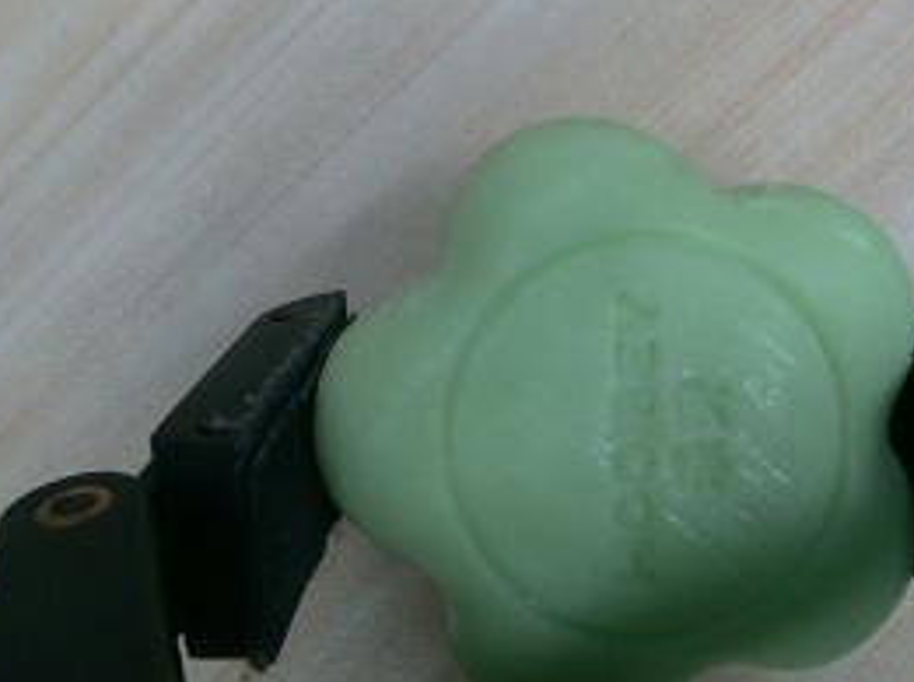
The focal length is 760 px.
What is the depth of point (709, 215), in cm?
7.1
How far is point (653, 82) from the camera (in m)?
0.12
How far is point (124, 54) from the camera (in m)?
0.12
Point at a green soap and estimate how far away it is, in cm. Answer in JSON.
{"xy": [604, 407], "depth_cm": 6.9}
